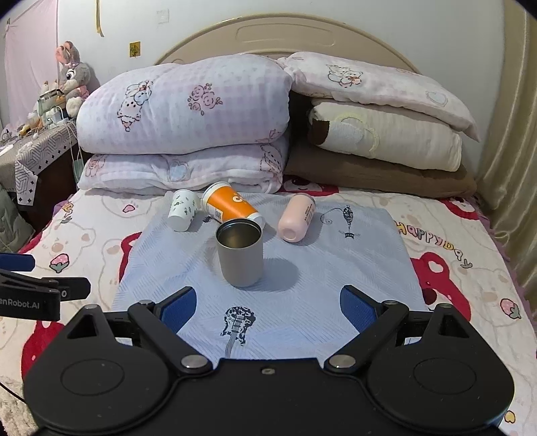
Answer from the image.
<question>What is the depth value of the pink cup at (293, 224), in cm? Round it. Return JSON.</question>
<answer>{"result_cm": 49}</answer>
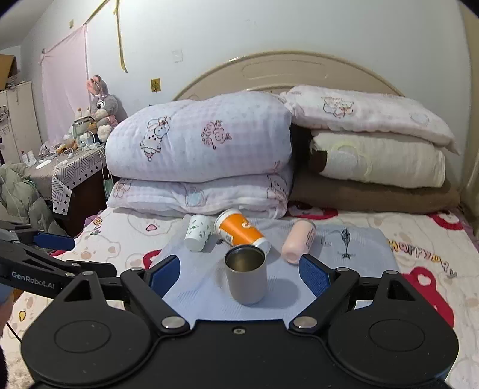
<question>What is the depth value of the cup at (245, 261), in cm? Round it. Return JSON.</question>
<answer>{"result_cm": 41}</answer>
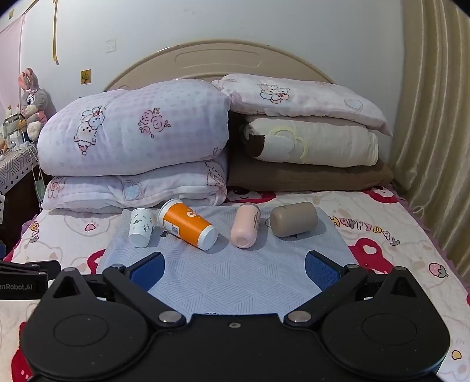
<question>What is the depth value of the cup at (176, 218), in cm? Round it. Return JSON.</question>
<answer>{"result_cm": 49}</answer>
